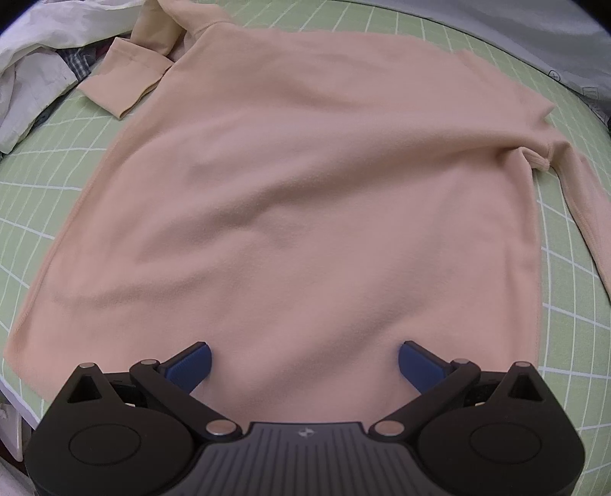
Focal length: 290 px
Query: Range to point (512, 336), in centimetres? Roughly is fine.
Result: 15cm
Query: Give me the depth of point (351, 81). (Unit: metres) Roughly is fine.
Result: 0.21m
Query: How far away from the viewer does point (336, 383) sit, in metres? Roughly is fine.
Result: 0.15m
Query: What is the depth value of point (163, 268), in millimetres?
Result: 171mm
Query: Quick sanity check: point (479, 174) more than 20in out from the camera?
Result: no
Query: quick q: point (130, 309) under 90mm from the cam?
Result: no
